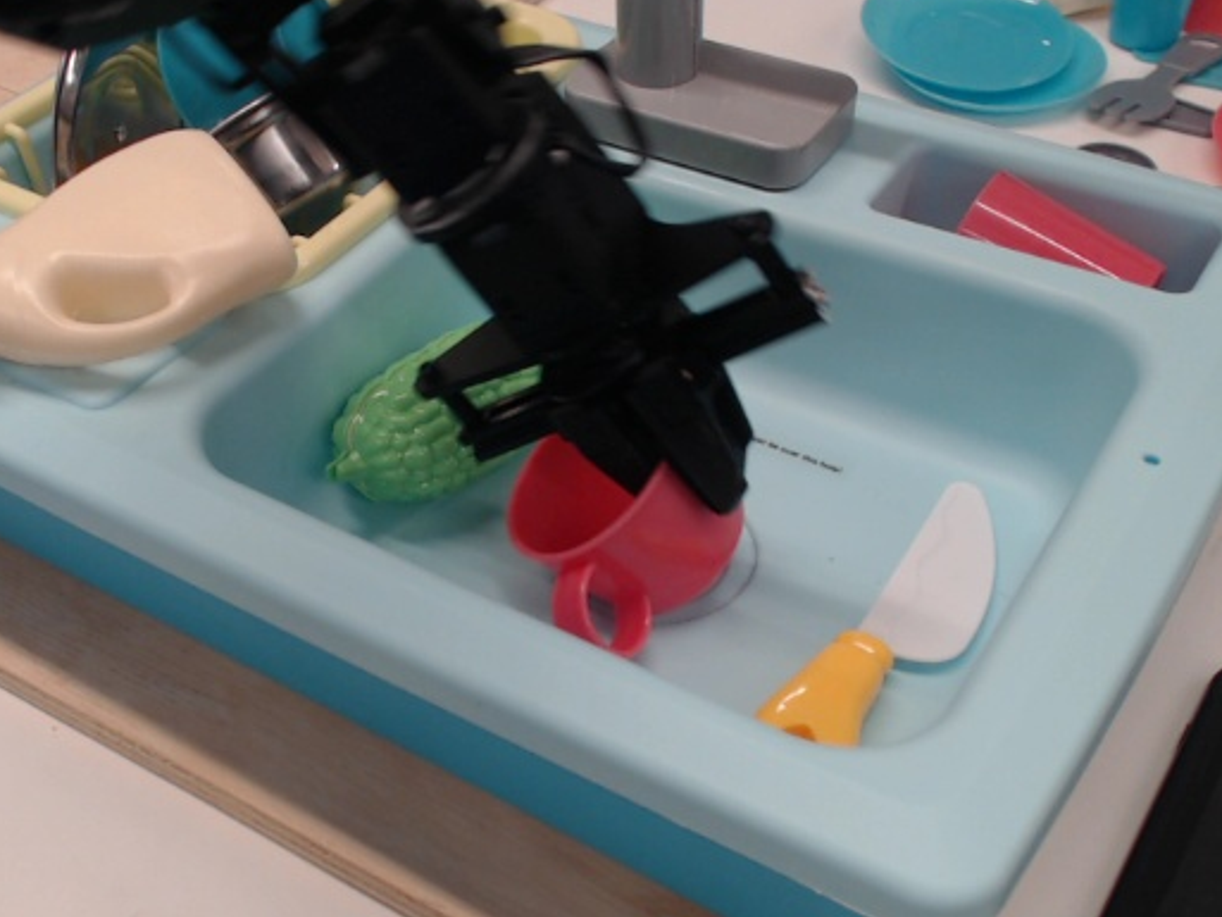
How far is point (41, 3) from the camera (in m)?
0.235
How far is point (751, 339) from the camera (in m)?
0.336
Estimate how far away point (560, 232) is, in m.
0.316
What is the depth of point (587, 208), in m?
0.330
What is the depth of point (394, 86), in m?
0.295
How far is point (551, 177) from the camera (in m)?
0.319
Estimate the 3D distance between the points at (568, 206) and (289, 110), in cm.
6.4
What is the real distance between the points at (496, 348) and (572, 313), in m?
0.029
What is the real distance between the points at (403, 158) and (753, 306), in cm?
8.6
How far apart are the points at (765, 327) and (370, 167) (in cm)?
9.6
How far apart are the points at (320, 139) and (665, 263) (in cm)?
8.2
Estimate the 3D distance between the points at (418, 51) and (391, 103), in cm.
1.2
